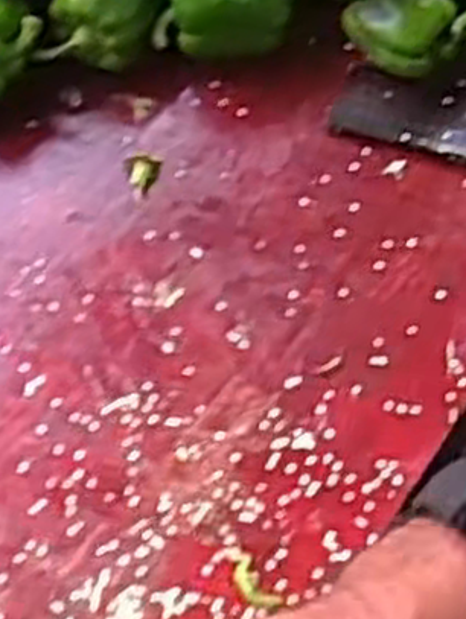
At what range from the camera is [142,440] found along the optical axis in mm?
645

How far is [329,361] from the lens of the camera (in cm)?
65.8

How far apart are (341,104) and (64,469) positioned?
0.279 m

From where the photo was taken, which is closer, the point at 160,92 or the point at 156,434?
the point at 156,434

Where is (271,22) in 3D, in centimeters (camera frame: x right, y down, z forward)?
(2.4, -18.1, 74.8)

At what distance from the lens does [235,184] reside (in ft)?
2.373

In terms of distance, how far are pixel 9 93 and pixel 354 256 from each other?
0.821ft

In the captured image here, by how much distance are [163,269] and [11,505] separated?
0.504 ft

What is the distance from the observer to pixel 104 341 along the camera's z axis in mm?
676

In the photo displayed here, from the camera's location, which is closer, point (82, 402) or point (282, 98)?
point (82, 402)

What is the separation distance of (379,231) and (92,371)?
18.2cm

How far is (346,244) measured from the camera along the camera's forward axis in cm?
69.7

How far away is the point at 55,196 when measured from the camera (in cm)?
72.6

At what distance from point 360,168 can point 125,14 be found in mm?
168

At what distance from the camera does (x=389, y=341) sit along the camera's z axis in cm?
66.1

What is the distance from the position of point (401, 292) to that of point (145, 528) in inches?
7.46

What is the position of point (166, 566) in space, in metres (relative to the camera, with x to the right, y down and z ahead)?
(-0.031, 0.126, 0.610)

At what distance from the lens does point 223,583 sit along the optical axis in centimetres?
60.4

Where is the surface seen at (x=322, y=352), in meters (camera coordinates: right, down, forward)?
(0.049, 0.023, 0.660)

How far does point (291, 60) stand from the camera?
0.768 m

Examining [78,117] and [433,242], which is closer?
[433,242]
